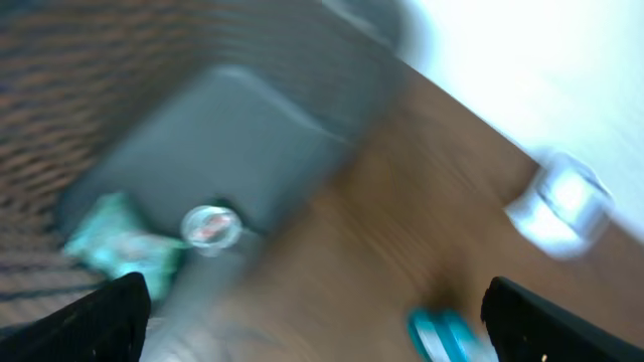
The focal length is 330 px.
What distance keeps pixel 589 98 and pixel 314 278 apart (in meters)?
0.48

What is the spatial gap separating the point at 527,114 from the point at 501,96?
52 millimetres

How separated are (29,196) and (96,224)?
78 millimetres

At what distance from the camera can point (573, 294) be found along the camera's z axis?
1.765 ft

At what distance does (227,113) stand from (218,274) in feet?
0.83

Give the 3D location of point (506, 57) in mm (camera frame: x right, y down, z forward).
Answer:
(283, -192, 504)

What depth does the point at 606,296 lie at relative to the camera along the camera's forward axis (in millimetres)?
546

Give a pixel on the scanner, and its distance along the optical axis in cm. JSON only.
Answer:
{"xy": [564, 199], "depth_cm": 51.0}

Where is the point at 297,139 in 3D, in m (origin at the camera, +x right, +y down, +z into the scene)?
(-0.045, -0.069, 0.537)

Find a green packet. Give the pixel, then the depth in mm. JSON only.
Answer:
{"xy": [116, 246], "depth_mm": 395}

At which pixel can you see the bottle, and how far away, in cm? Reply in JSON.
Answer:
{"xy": [443, 335], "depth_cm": 43.0}

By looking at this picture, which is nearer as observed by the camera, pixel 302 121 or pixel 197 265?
pixel 197 265

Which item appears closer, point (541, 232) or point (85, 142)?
point (85, 142)

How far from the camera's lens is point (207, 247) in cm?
44.4

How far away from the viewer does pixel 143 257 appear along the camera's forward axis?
1.299 feet

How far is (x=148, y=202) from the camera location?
0.46 meters

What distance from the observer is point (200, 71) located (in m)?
0.51

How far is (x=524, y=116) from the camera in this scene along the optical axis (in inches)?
21.81

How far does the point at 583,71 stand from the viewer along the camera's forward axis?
17.70 inches

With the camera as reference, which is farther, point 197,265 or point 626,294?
point 626,294
